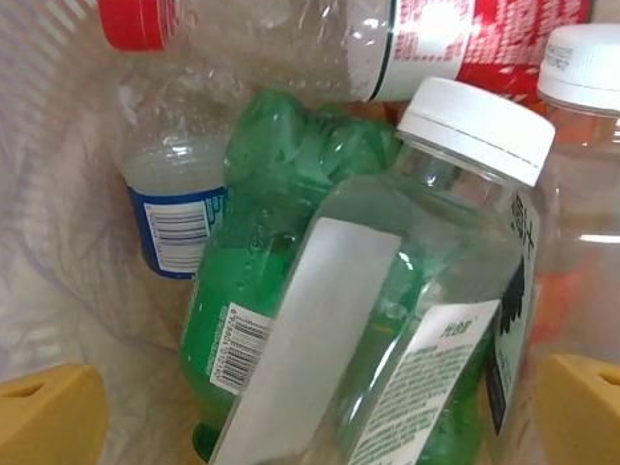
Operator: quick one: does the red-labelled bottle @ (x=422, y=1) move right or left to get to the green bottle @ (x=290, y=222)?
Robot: left
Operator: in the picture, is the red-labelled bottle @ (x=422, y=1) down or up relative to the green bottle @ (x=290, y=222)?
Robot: up
